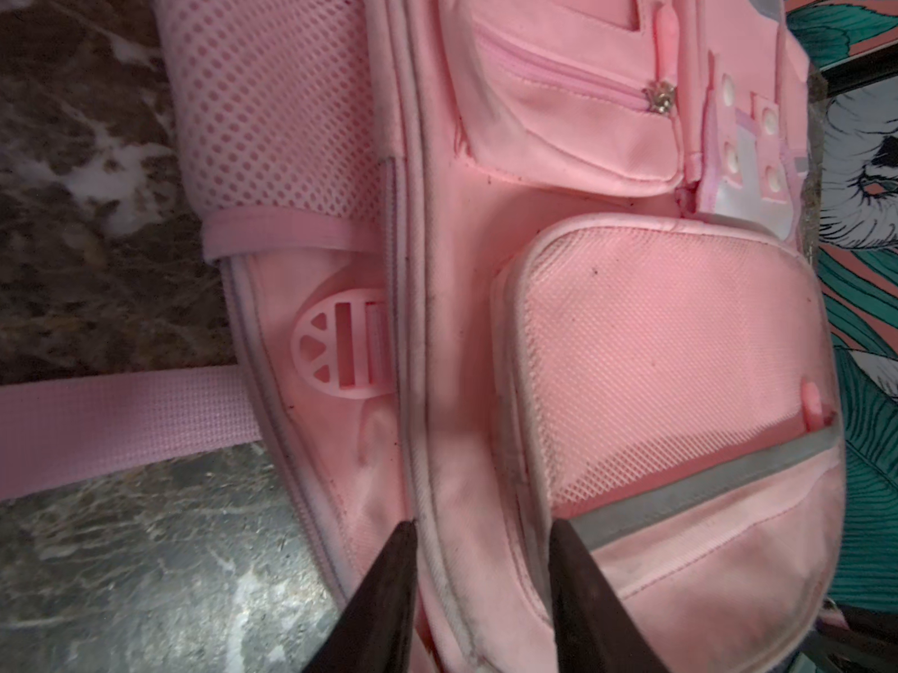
To get the pink strap at 43,436 sliding away from the grey reflective strip at 604,524, which side of it do I hit, right or left, camera view?
Answer: right
If objects are stored in an array ordered by image column, with index 0 at the left, which gets index 0: the grey reflective strip at 604,524 or the pink strap at 43,436?
Answer: the pink strap
